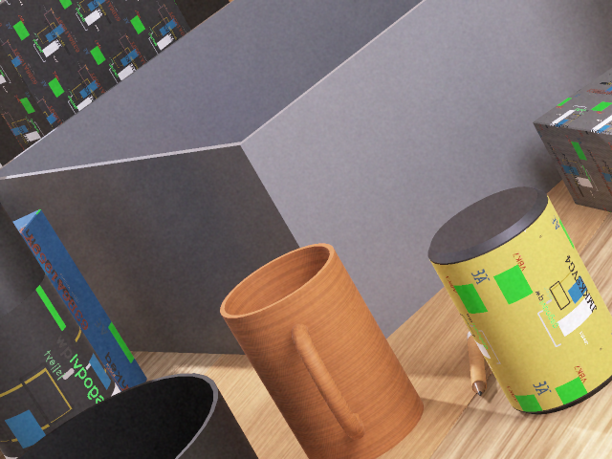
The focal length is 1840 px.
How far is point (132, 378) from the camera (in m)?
1.397
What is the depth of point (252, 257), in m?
1.258
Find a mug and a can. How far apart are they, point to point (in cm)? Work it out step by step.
Mug: at (322, 356), depth ≈ 106.6 cm
Can: at (526, 299), depth ≈ 99.3 cm
Gap in the image plane ≈ 11.5 cm
Depth gap = 106.6 − 99.3 = 7.3 cm
Distance = √(gap in the image plane² + depth gap²) = √(11.5² + 7.3²) = 13.6 cm
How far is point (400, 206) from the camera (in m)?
1.253
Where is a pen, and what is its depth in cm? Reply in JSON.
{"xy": [476, 366], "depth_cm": 110.6}
